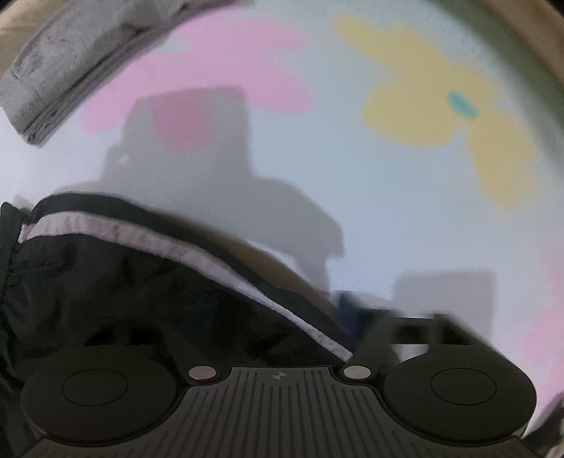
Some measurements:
**Question:** Check whether the distance from the camera to point (249, 28) is below 40 cm.
**Answer:** Yes

**Question:** I'd like the distance from the camera to point (148, 86). Use centimeters. Round it.
**Answer:** 17

**Question:** Where along the depth axis is point (348, 63), counting from the camera, in centimeters? Round it.
**Answer:** 20

**Question:** How far is point (379, 155) from where the picture was taken, in centimeters? Round it.
**Answer:** 18

